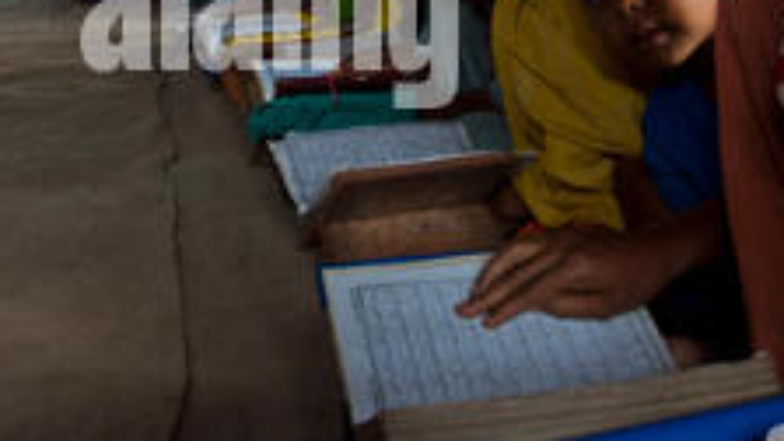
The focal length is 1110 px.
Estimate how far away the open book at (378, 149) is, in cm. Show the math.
Opposite edges: (283, 185), (460, 121)
Real size ≈ 33.6 cm
Apparent size = √((460 − 283)² + (185 − 121)²) = 188 px
Distance from the camera = focal length × real size / apparent size = 1110 × 33.6 / 188 = 198.4 cm
